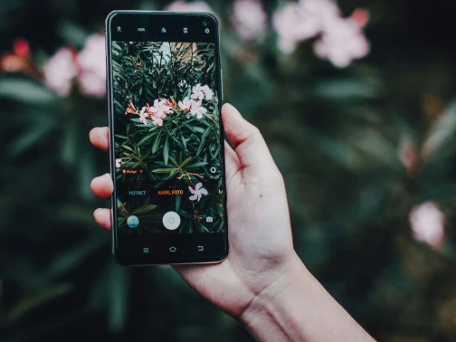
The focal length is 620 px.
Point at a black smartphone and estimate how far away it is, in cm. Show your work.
Location: (166, 137)
Endpoints: (160, 13), (173, 262)
Apparent span = √((173 − 160)² + (262 − 13)²) = 249 px
Physical span ≈ 16.1 cm
Depth = focal length × physical span ÷ apparent span = 620 × 16.1 ÷ 249 = 40.1 cm
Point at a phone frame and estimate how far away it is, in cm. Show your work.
Location: (112, 135)
Endpoints: (157, 12), (170, 263)
Apparent span = √((170 − 157)² + (263 − 12)²) = 251 px
Physical span ≈ 15.9 cm
Depth = focal length × physical span ÷ apparent span = 620 × 15.9 ÷ 251 = 39.3 cm
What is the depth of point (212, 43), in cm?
40.9
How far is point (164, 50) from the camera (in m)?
0.403
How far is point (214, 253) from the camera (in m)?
0.389
